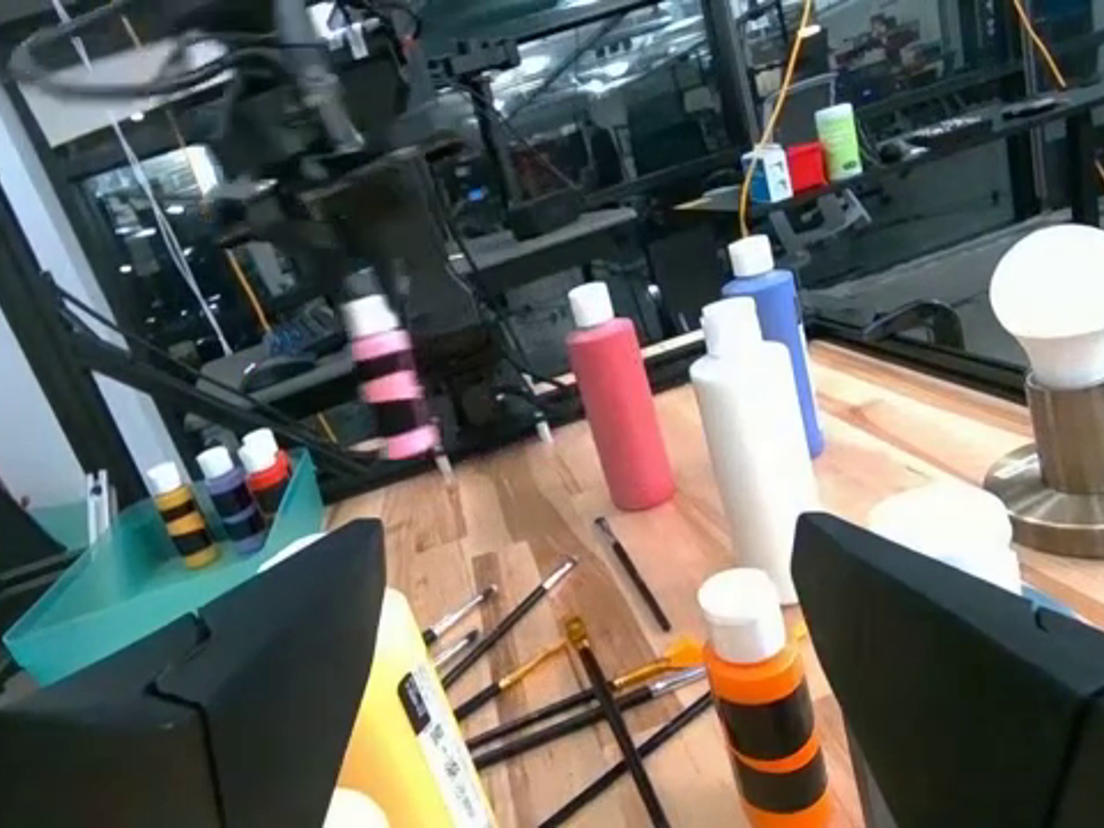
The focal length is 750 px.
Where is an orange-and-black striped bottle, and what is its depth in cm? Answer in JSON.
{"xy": [755, 658], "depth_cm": 24.9}
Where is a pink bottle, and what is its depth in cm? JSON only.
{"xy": [606, 359], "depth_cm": 51.5}
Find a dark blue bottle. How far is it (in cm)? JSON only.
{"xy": [755, 279], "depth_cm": 51.7}
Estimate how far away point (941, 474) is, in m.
0.474
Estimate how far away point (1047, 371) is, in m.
0.369
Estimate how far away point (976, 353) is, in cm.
59.5
